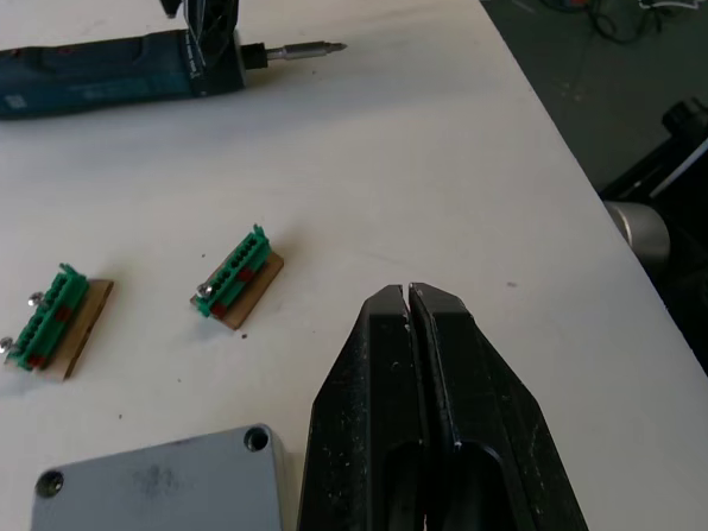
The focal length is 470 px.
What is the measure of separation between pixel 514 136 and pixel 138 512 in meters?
0.27

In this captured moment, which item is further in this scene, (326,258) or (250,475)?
(326,258)

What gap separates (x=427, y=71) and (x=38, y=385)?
0.28 m

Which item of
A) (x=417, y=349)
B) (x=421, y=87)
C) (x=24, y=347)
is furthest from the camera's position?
(x=421, y=87)

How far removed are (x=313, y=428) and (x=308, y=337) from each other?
0.515 feet

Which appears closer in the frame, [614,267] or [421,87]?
[614,267]

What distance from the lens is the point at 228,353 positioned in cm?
21.6

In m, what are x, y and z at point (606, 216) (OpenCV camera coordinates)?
(0.140, -0.027, 0.256)

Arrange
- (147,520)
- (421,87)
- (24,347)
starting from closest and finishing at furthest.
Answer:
1. (147,520)
2. (24,347)
3. (421,87)

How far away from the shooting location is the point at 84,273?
237mm

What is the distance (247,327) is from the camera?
0.22 m

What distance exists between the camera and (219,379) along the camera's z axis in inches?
8.24

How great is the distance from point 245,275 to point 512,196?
0.15m

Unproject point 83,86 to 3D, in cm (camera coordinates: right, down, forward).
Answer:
(-15.5, -10.3, 26.7)

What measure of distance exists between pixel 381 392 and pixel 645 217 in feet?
1.28

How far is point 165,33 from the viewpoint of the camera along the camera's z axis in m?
0.26

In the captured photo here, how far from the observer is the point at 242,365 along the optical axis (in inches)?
8.39

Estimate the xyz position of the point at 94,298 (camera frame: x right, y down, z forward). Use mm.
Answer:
(-126, 16, 228)

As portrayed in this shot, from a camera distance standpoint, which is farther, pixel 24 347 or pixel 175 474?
pixel 24 347

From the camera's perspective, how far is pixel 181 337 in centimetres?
22.1

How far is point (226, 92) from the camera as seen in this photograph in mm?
289

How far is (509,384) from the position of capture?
6.9cm

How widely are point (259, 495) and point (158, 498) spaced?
3.0 cm
